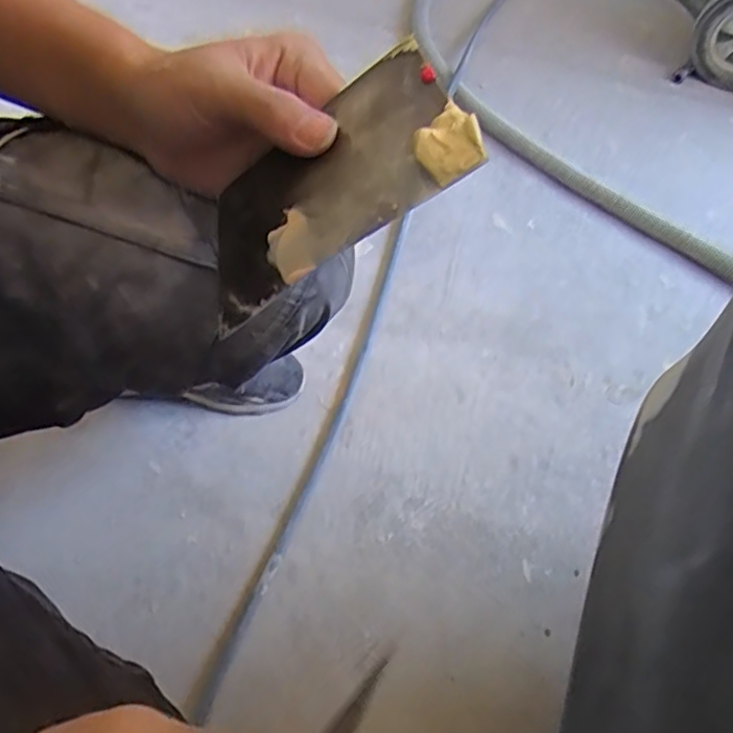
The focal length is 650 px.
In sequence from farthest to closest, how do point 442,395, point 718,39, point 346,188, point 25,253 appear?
point 718,39
point 442,395
point 25,253
point 346,188

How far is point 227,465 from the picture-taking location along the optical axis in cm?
74.9

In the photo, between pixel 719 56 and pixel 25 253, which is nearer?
pixel 25 253

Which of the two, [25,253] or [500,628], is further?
[500,628]

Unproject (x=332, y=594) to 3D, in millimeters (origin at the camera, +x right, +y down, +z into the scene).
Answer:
(-36, 241, 681)

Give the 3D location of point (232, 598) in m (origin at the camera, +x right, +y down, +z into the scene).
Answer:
(-0.137, 0.238, 0.660)

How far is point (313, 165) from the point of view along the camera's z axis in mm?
272

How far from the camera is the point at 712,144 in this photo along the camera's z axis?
45.72 inches

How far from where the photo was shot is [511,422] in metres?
0.81

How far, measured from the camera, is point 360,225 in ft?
0.82

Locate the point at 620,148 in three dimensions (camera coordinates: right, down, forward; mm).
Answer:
(461, -395, 1172)

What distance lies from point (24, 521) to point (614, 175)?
3.571ft

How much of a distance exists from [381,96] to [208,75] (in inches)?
2.97

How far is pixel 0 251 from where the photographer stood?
0.35m

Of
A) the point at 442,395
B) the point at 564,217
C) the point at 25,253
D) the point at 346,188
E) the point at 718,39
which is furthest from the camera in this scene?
the point at 718,39

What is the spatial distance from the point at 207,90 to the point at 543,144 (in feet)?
3.08

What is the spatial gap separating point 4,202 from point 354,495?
1.612 feet

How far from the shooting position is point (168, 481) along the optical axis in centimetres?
73.1

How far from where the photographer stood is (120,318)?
360 millimetres

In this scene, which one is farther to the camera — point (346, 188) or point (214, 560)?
point (214, 560)

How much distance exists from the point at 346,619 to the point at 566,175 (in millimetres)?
769

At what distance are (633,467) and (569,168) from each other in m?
0.82

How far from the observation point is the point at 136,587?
25.93 inches
